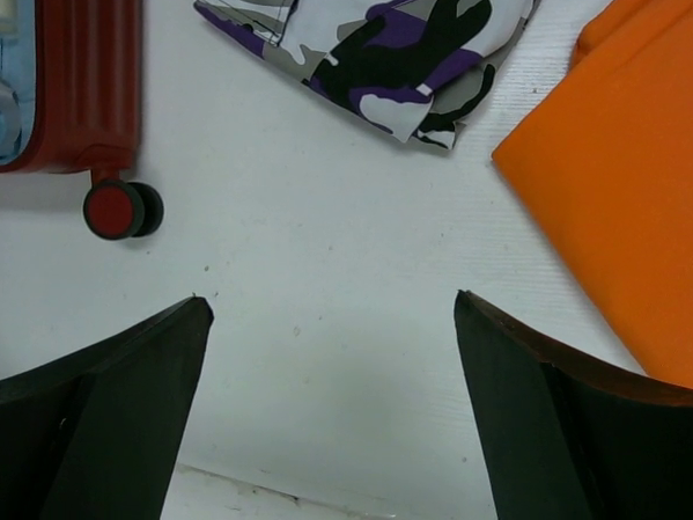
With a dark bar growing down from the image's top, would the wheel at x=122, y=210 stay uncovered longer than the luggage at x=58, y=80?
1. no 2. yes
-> 2. yes
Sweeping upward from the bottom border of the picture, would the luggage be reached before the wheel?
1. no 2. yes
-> 1. no
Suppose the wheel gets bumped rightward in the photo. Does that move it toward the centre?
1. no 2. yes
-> 2. yes
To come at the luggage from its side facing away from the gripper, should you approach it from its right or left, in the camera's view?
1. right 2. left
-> 2. left
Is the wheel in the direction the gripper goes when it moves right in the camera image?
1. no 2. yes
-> 1. no
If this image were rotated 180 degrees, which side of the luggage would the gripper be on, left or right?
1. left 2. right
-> 1. left
